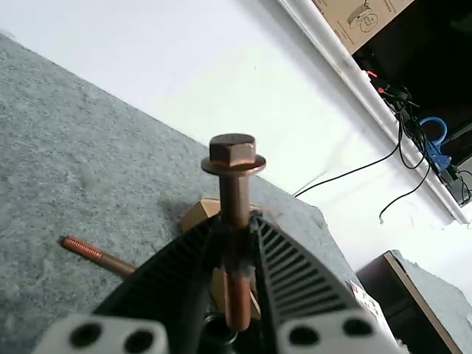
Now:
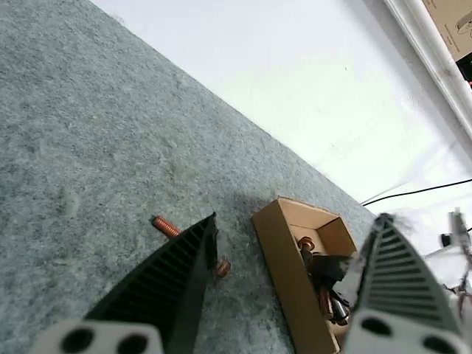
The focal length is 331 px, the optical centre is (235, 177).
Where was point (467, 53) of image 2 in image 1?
[361, 45]
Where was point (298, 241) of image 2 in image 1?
hidden
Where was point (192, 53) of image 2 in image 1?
[96, 64]
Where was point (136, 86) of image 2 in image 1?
[33, 103]
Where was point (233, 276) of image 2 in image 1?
hidden
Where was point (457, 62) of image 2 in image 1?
[353, 55]
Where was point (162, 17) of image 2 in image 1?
[58, 29]
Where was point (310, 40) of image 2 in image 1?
[216, 43]
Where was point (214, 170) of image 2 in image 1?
[133, 181]
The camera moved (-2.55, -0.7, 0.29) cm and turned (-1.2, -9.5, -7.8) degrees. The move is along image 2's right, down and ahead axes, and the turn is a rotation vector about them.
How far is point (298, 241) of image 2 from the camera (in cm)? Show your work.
Same point in image 1: hidden, so can't triangulate
Depth ≈ 40.0 cm
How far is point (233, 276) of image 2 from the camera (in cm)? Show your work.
Same point in image 1: hidden, so can't triangulate
Depth ≈ 29.3 cm
